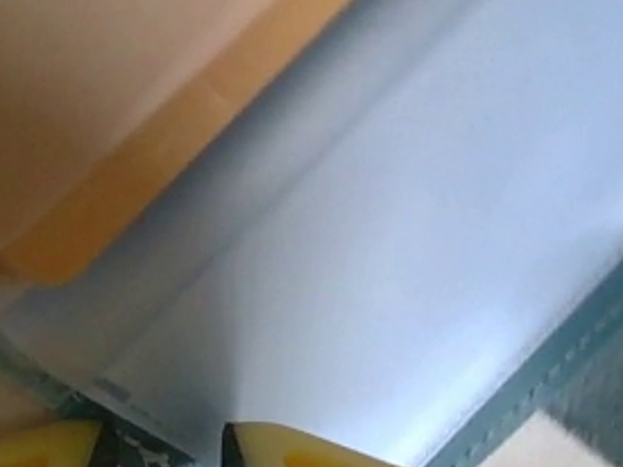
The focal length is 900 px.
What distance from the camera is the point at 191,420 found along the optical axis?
0.096 m

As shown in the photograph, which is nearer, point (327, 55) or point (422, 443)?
point (327, 55)

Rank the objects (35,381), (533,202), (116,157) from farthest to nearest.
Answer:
(533,202), (35,381), (116,157)

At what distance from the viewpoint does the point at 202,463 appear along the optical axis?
101mm

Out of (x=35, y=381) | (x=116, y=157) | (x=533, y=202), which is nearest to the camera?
(x=116, y=157)

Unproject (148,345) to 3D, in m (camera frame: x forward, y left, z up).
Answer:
(0.086, 0.016, -0.011)

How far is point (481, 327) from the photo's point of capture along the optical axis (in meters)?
0.117

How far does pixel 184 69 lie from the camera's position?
0.215 ft

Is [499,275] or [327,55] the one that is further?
[499,275]

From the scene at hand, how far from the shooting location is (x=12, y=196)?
0.062m

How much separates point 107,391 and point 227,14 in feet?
0.133

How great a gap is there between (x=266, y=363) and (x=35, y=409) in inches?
0.97

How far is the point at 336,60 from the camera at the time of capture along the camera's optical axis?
79 millimetres

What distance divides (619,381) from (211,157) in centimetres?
8.1

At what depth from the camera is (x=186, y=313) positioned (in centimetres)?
8.6

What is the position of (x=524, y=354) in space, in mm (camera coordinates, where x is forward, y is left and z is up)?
(127, -28, -16)

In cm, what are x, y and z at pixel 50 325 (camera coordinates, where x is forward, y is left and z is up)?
(7.7, 2.3, -0.8)

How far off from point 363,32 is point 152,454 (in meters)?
0.050

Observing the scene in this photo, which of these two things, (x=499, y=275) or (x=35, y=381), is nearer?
(x=35, y=381)

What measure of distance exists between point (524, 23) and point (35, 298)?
0.054 metres

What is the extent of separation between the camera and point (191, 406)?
95mm

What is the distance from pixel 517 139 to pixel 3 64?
6.0 cm

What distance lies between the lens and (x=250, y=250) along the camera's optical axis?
0.086 meters
